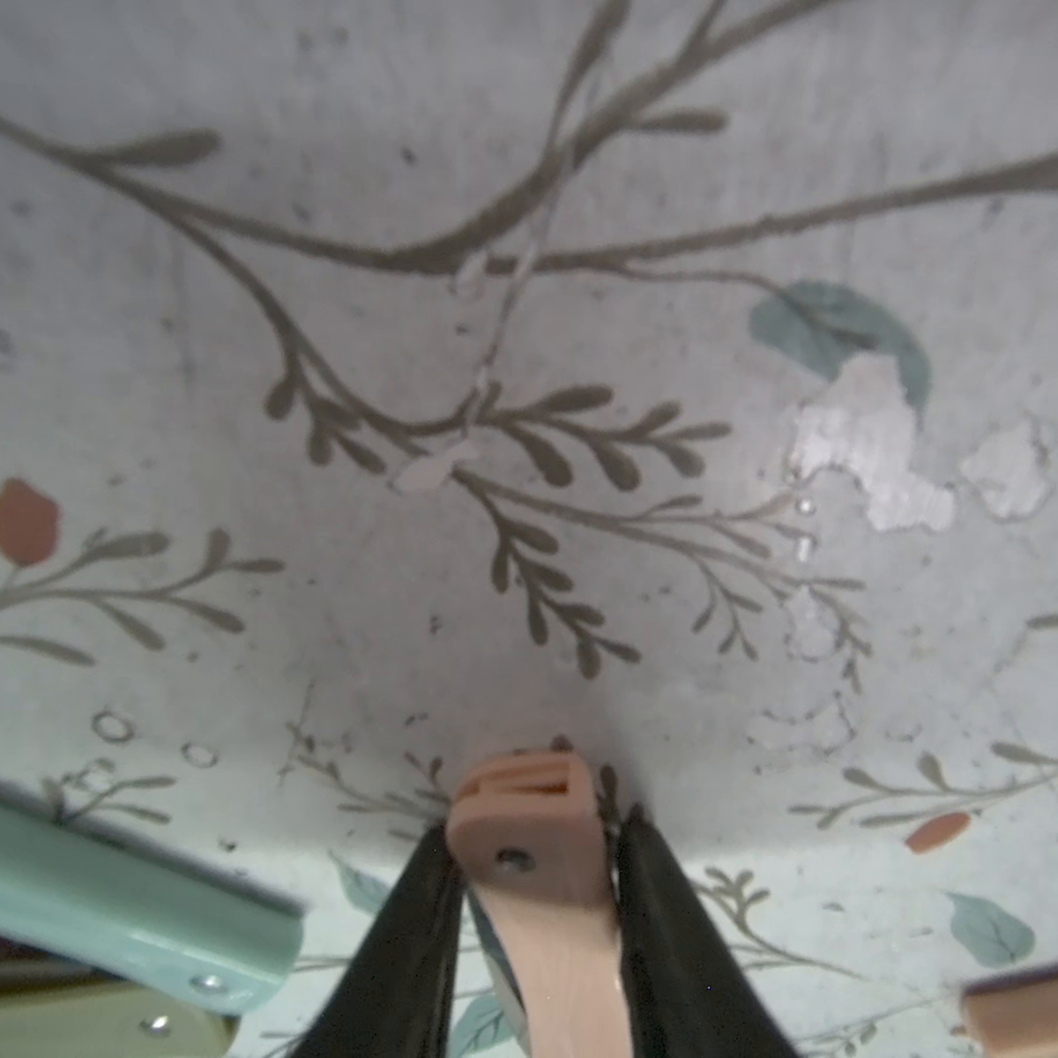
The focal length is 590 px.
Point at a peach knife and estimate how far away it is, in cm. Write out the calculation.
Location: (547, 917)
Edge pixels: (484, 917), (613, 898)
Apparent span = √((613 - 484)² + (917 - 898)²) = 130 px
Physical span ≈ 1.9 cm
Distance = focal length × physical span / apparent span = 590 × 1.9 / 130 = 8.6 cm
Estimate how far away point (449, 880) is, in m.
0.084
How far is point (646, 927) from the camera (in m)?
0.074
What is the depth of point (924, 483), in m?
0.063
